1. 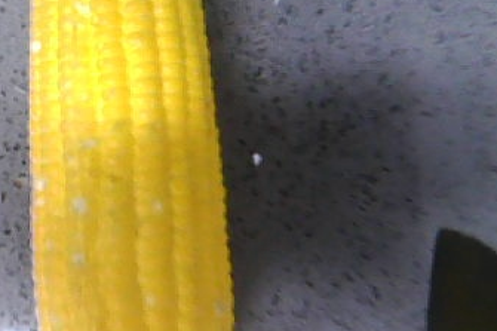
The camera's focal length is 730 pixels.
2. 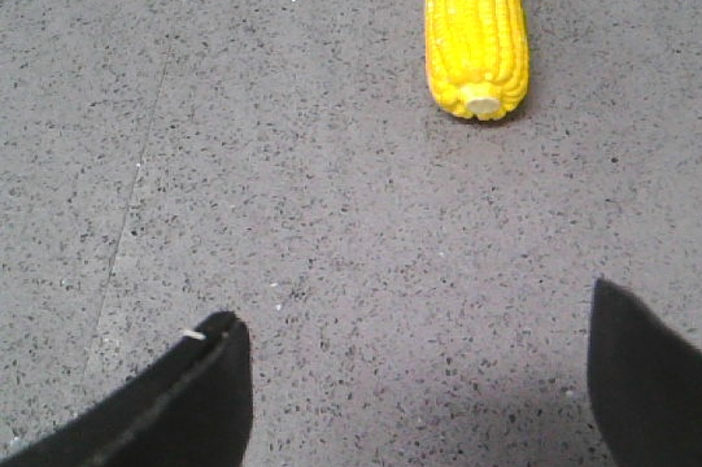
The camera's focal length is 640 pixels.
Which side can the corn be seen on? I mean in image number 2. Right.
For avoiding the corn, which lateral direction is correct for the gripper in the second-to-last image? Right.
